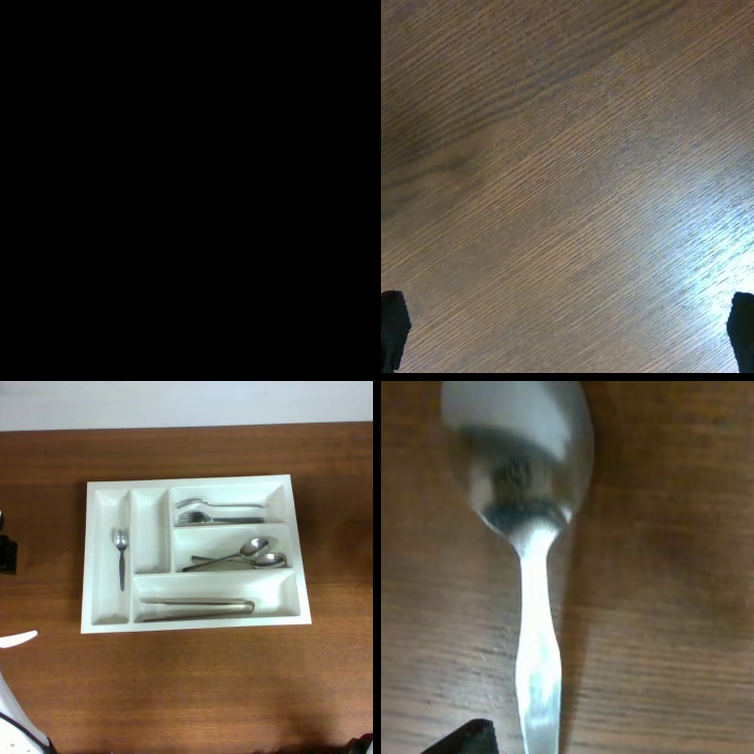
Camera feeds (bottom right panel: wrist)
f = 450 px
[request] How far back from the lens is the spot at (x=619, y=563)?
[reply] roughly 10.5 centimeters
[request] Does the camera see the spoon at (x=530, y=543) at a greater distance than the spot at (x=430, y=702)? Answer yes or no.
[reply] no
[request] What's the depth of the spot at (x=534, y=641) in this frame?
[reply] roughly 10.4 centimeters
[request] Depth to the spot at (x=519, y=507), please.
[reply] roughly 9.7 centimeters
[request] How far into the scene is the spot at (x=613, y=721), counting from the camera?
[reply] roughly 12.5 centimeters
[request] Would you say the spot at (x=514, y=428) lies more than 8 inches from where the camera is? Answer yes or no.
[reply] no
